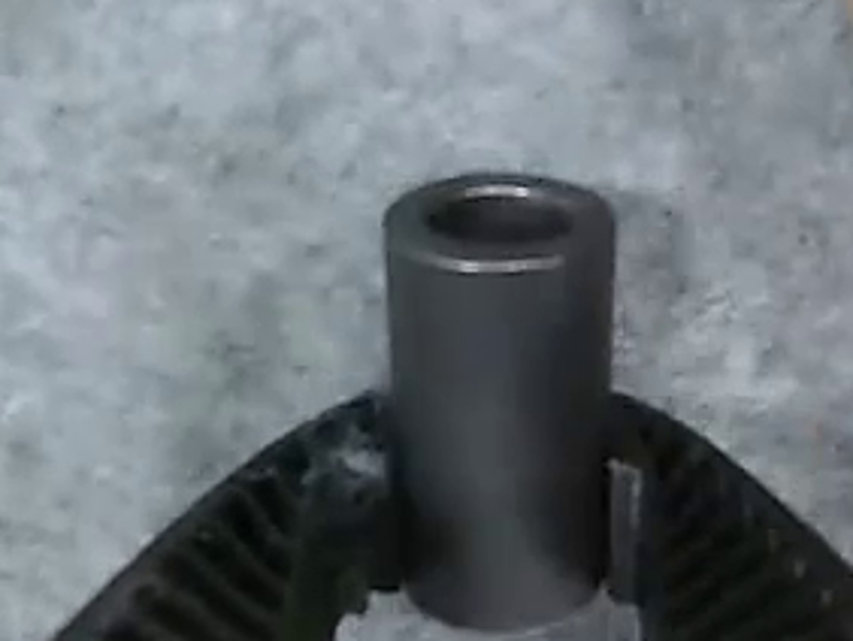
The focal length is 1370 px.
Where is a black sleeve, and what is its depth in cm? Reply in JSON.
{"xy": [500, 385], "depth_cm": 10.5}
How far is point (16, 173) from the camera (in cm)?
11.3
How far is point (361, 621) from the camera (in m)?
0.13
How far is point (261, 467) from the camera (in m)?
0.12
